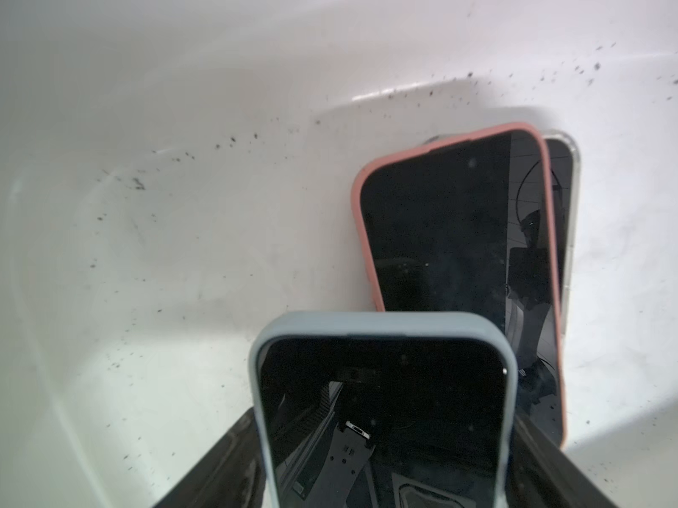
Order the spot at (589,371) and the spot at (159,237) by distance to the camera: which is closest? The spot at (159,237).
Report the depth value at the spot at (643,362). 14.7 cm.
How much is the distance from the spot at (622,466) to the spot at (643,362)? 6.8 cm.
